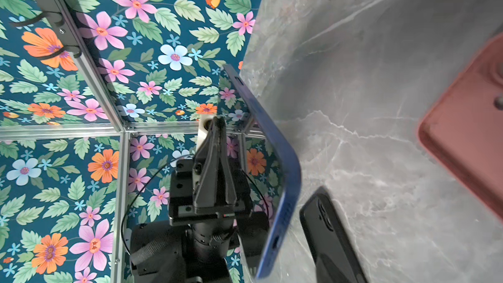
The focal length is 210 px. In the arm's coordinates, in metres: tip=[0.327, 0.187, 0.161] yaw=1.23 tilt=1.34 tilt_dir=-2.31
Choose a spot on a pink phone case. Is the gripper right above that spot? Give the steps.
Pink phone case: pixel (485, 131)
Going straight down, the gripper lands at: (260, 261)
Gap right in the image ≈ 0.004 m
Gap up in the image ≈ 0.054 m
Image right, in the arm's axes = (cos(yaw), sin(yaw)) = (cos(1.23), sin(1.23)) = (0.334, 0.942)
Image up, in the arm's axes = (-sin(yaw), cos(yaw)) = (-0.942, 0.334)
Move = gap right × image right + gap up × image up = 0.004 × (0.334, 0.942) + 0.054 × (-0.942, 0.334) = (-0.050, 0.022) m
New position = tip + move = (0.327, 0.187) + (-0.050, 0.022) = (0.277, 0.209) m
Length of the move = √((-0.050)² + 0.022²) = 0.055 m
Lined up (within 0.02 m)? 0.055 ≥ 0.02, so no
